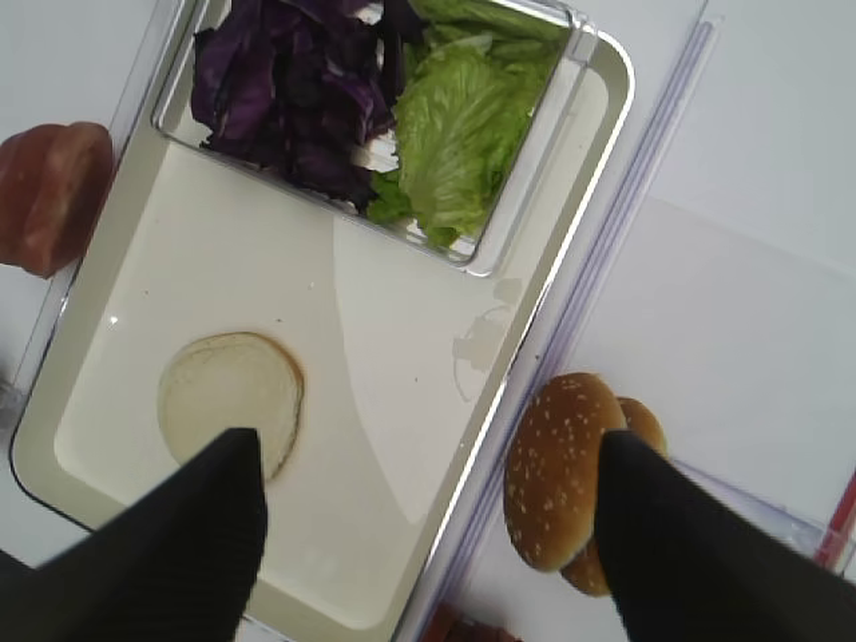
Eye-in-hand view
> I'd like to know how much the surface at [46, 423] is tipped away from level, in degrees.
71
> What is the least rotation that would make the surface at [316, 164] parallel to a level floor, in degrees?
25
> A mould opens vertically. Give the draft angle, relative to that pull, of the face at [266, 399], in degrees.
89
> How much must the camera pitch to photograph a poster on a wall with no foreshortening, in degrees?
80
